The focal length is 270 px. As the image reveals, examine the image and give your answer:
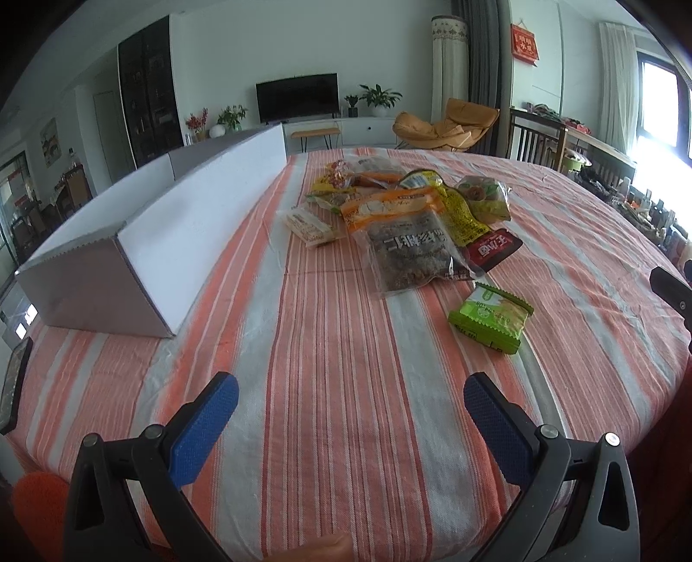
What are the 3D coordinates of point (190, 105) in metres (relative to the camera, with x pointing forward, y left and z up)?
(2.027, 1.829, 2.175)

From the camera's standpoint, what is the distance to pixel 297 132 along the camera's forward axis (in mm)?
2293

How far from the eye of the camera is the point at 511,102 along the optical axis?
5.335 feet

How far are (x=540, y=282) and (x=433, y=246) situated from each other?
0.401ft

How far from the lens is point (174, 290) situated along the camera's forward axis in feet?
0.62

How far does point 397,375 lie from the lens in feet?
0.53

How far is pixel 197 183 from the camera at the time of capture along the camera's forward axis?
20.9cm

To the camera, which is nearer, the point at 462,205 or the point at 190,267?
the point at 190,267

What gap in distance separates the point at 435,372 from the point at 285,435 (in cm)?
10.0

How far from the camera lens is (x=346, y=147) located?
2.49 m

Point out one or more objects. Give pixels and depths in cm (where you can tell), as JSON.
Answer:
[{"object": "green packet", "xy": [491, 315], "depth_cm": 18.1}, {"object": "long white open box", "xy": [173, 225], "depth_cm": 18.3}, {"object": "dark phone", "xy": [13, 388]}, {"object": "small pale packet", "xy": [309, 225], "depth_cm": 28.3}]

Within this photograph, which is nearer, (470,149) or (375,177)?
(375,177)

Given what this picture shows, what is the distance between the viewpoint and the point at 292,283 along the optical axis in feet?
0.76

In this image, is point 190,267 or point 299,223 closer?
point 190,267

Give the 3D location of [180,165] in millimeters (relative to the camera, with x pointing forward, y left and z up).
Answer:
(497, 418, 320)

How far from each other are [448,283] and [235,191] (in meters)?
0.27

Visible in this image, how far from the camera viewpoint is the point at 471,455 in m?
0.12

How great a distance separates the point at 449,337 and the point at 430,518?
4.84 inches
